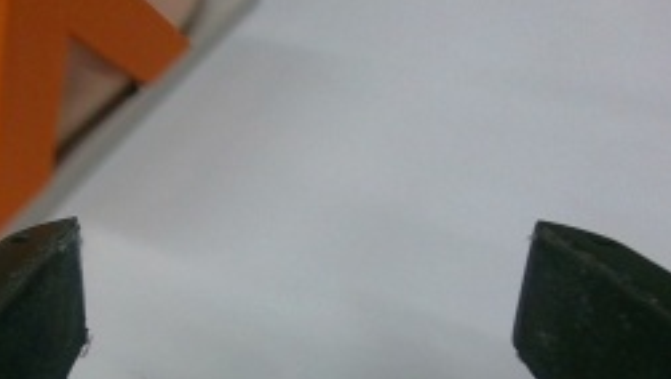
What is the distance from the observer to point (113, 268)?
20.2 cm

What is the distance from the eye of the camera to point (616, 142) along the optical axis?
0.25 metres

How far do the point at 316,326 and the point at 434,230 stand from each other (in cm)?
5.8

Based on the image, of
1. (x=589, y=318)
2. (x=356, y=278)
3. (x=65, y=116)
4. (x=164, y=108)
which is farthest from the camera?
(x=164, y=108)

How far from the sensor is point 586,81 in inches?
10.85

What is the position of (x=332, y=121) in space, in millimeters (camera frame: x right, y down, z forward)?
(-2, -30, 260)

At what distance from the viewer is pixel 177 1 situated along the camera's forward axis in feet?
0.94

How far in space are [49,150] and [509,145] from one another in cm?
18.1

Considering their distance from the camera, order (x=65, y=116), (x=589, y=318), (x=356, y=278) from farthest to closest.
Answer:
(x=65, y=116), (x=356, y=278), (x=589, y=318)

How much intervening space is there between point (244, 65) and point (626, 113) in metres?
0.17

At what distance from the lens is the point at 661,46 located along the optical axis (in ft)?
0.96

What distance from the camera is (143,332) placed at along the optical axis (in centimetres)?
18.3

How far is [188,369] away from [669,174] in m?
0.18

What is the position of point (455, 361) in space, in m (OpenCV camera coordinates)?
(0.035, 0.051, 0.177)

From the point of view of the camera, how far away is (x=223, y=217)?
8.65 inches

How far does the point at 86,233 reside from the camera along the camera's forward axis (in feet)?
0.70

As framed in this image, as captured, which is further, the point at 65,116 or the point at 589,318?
the point at 65,116

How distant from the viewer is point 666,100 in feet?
0.87

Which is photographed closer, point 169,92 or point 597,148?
point 597,148

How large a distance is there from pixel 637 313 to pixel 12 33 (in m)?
0.19

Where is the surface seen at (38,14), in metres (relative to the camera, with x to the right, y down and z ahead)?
(-0.103, -0.061, 0.192)

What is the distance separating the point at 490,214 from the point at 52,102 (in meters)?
0.17

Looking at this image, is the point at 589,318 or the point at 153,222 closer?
the point at 589,318
